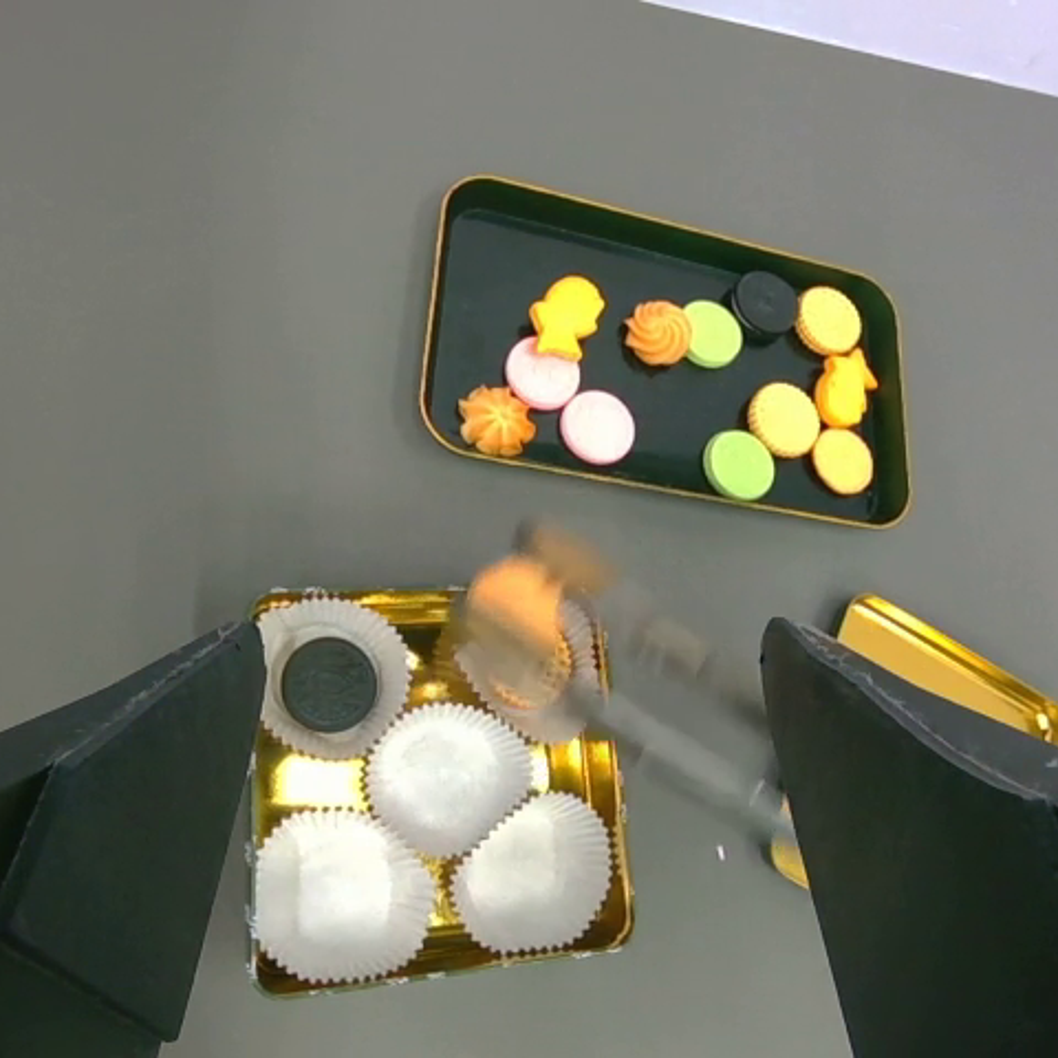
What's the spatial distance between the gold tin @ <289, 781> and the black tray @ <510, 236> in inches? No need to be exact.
Roughly 14 inches in a straight line.
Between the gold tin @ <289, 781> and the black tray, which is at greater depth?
The black tray is the more distant one.
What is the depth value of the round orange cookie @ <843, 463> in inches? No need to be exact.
About 21 inches.
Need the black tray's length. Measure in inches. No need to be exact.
Around 12 inches long.
